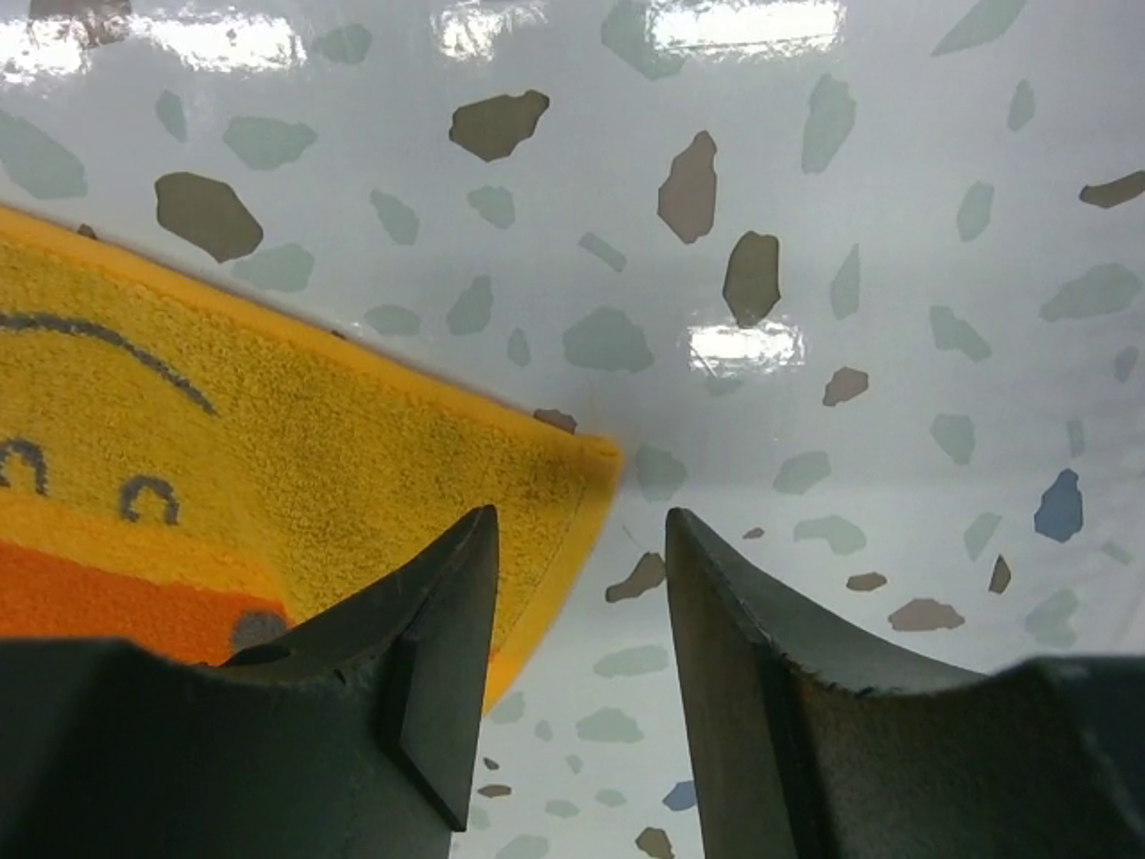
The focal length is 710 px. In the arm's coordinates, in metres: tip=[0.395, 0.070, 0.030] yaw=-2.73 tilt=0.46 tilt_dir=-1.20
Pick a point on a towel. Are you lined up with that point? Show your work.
Towel: at (220, 466)
Where the gripper would land: (579, 477)
Offset right in the picture ≈ -0.084 m
Offset up in the picture ≈ 0.005 m
Picture right, in the arm's axes = (cos(yaw), sin(yaw)) = (cos(-2.73), sin(-2.73)) = (-0.916, -0.400)
Picture up, in the arm's axes = (-sin(yaw), cos(yaw)) = (0.400, -0.916)
Move = offset right * picture right + offset up * picture up = -0.084 * (-0.916, -0.400) + 0.005 * (0.400, -0.916) = (0.079, 0.029) m
New position = tip + move = (0.395, 0.070) + (0.079, 0.029) = (0.474, 0.099) m
Length of the move = sqrt(0.079^2 + 0.029^2) = 0.084 m
Lined up (within 0.02 m)? 0.084 >= 0.02, so no
